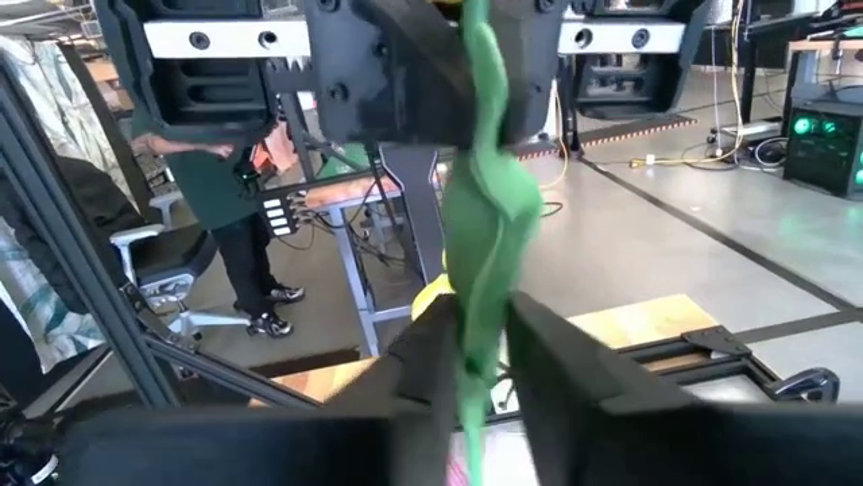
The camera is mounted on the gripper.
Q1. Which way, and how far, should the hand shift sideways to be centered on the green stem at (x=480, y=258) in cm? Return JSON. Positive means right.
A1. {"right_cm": 0.1}

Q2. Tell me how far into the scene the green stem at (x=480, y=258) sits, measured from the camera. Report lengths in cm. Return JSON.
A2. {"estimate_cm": 9.9}

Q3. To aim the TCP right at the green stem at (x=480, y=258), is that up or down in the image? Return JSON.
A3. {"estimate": "up"}

